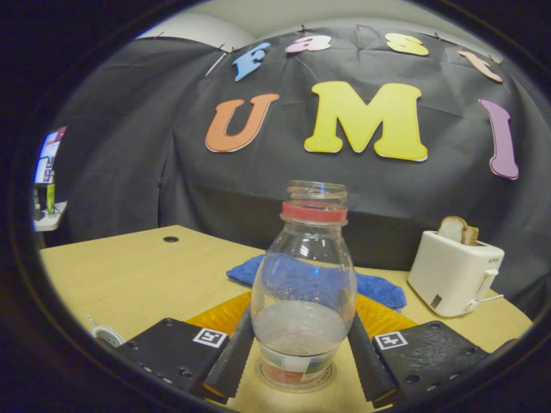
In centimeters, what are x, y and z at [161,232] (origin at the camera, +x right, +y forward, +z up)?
(-46.9, 64.5, -11.1)

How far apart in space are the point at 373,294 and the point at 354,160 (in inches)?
15.23

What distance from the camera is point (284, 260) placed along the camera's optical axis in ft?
0.300

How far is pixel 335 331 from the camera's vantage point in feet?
0.256

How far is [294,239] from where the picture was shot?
0.308 ft

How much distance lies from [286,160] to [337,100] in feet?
0.939

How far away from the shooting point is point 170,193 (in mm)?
927

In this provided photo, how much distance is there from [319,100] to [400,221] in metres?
0.504

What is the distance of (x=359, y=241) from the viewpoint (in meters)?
0.473

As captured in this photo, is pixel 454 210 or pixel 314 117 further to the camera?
pixel 314 117

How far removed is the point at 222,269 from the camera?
420 millimetres

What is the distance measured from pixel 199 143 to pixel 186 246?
1.869 ft

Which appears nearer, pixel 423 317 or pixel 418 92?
pixel 423 317

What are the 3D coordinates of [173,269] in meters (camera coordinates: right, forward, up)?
(-0.249, 0.370, -0.165)

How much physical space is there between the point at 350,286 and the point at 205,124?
3.258ft

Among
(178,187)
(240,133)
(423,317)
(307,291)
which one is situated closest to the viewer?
(307,291)

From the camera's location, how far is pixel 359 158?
0.457 meters

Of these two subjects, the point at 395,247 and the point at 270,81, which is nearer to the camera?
the point at 395,247

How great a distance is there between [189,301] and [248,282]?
12.7cm

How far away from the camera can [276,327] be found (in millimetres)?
82

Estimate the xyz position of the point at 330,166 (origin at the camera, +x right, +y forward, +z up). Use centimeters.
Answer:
(15.5, 50.0, 13.0)

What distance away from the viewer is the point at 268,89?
64.5cm

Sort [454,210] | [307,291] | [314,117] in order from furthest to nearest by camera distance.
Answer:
[314,117]
[454,210]
[307,291]
